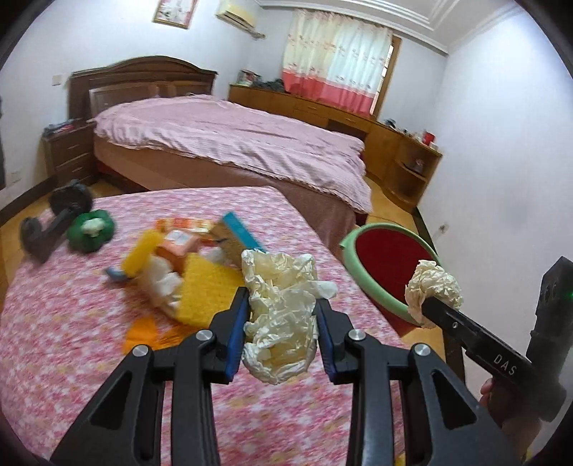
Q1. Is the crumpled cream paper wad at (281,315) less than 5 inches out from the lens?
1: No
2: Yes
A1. 2

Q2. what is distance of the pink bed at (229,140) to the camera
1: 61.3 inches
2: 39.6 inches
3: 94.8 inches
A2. 2

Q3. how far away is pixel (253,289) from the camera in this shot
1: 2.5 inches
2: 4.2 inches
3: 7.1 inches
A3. 2

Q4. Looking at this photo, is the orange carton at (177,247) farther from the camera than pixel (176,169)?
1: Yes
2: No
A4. 2

